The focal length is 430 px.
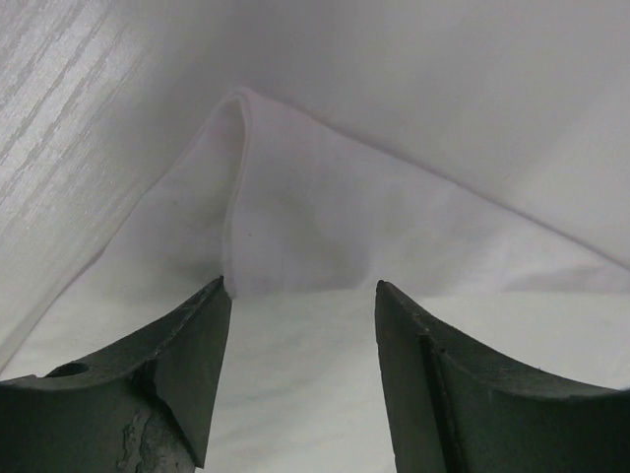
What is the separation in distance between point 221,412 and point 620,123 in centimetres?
20.5

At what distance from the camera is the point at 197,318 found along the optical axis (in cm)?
10.5

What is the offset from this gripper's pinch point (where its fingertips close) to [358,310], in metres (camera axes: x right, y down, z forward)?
(0.023, 0.012, 0.028)

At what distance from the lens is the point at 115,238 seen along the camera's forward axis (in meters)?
0.134

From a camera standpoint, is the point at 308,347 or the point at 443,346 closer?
the point at 443,346

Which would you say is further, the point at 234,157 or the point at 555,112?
the point at 555,112

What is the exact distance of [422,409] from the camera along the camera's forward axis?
8.9cm

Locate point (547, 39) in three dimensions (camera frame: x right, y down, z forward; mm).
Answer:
(82, -69, 151)

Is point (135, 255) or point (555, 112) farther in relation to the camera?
point (555, 112)

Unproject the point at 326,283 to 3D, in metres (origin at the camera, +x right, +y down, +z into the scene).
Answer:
(0.004, 0.018, 0.166)

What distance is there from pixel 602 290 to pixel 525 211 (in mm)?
81

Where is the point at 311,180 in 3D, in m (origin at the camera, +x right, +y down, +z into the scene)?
(-0.001, -0.019, 0.146)

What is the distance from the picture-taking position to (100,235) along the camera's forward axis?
5.20 inches

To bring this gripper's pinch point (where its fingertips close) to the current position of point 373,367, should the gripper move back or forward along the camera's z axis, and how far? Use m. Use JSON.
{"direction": "forward", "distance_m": 0.045}

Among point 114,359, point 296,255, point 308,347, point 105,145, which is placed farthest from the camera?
point 308,347

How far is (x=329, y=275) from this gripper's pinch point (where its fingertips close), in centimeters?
1.9

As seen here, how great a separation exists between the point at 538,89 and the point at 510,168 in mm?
30

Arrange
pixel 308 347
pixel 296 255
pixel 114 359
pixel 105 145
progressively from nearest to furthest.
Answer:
1. pixel 114 359
2. pixel 105 145
3. pixel 296 255
4. pixel 308 347

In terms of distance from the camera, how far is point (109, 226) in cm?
13.2

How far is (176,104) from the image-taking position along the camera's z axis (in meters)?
0.123

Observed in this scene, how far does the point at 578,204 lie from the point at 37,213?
0.210 metres

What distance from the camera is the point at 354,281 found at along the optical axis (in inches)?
6.70

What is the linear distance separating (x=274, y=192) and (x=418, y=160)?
2.14 inches

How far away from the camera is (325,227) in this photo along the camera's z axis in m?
0.156

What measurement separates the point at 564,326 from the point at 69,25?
249 millimetres

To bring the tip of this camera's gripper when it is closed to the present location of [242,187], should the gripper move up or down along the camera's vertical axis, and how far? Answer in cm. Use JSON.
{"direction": "up", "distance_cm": 3.5}

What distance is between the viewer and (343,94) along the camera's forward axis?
5.38 inches
